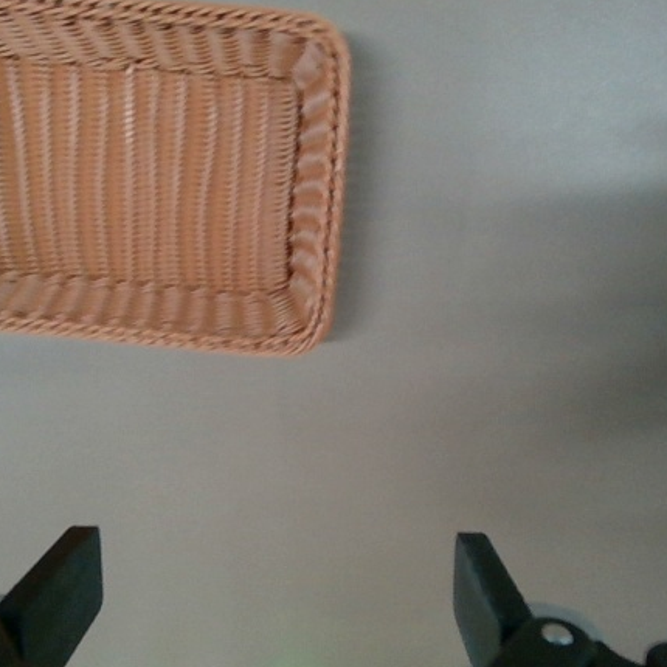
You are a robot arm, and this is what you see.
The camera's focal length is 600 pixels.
Operator: Align with the brown wicker basket at (x=103, y=166): left or right?
Robot: left
Operator: Given the gripper's current pointing direction, how far ahead of the fingertips is the brown wicker basket at (x=103, y=166)?
Robot: 34.2 cm
Operator: Need the vertical delta between the gripper's pointing axis and the brown wicker basket at (x=103, y=166) in end-effector coordinates.
Robot: up 17.2 cm
